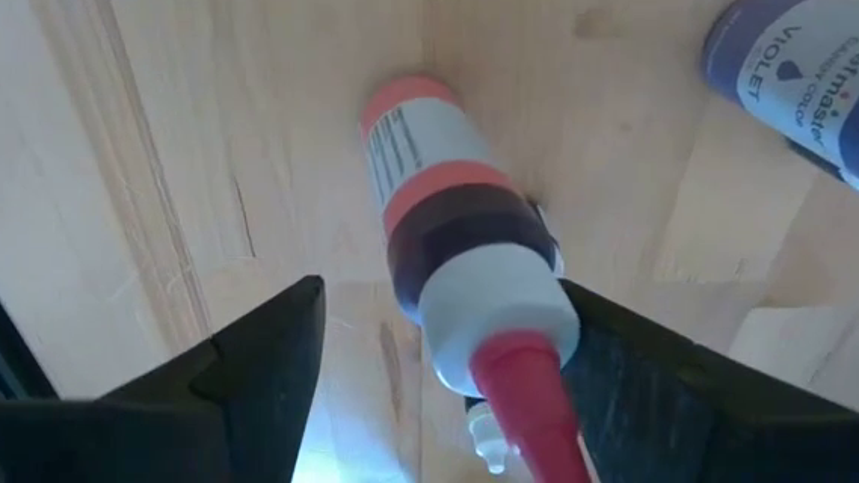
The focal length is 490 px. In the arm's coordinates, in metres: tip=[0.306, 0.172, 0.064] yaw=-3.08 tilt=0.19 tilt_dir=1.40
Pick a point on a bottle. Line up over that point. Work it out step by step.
Bottle: at (479, 293)
Where the gripper would land: (435, 291)
Error right in the image ≈ 0.005 m
Error up in the image ≈ 0.019 m
Image right, in the arm's axes = (cos(yaw), sin(yaw)) = (cos(-3.08), sin(-3.08)) = (-0.998, -0.062)
Image up, in the arm's axes = (-sin(yaw), cos(yaw)) = (0.062, -0.998)
Move = error right · image right + error up · image up = 0.005 · (-0.998, -0.062) + 0.019 · (0.062, -0.998) = (-0.004, -0.019) m
Goal = tip + move = (0.306, 0.172) + (-0.004, -0.019) = (0.302, 0.153) m
Length of the move = √((-0.004)² + (-0.019)²) = 0.019 m
Already lined up (within 0.02 m)? 0.019 < 0.02, so yes
